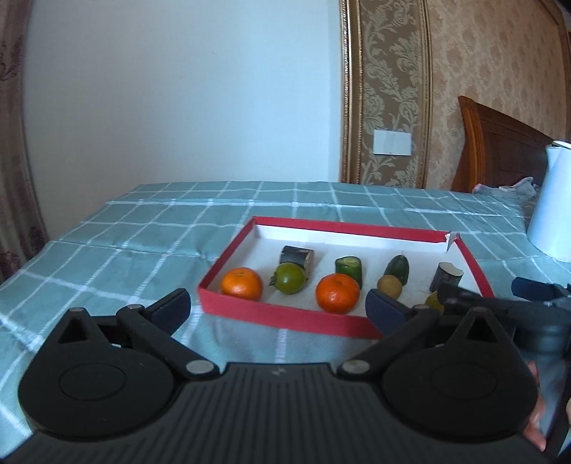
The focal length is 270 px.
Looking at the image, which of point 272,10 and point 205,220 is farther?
point 272,10

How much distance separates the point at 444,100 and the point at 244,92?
2.777 feet

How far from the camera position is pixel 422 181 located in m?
0.96

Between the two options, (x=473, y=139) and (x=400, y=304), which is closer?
(x=400, y=304)

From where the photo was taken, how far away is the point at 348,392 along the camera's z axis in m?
0.05

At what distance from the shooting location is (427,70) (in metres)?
0.79

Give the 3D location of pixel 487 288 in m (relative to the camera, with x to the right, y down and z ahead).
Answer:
(0.236, 0.071, 0.226)

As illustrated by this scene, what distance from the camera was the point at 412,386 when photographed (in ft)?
0.16

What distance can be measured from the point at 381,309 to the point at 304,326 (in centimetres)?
12.8

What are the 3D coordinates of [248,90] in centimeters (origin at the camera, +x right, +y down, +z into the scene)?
(-10.0, -44.8, 79.7)

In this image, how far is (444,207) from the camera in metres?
0.54

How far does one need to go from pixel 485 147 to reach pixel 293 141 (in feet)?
2.92

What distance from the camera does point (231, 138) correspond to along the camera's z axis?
0.85 metres

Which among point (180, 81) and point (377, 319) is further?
point (180, 81)

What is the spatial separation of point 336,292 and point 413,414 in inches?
8.19

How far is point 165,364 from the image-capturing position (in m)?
0.06

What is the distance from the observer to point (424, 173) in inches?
37.79
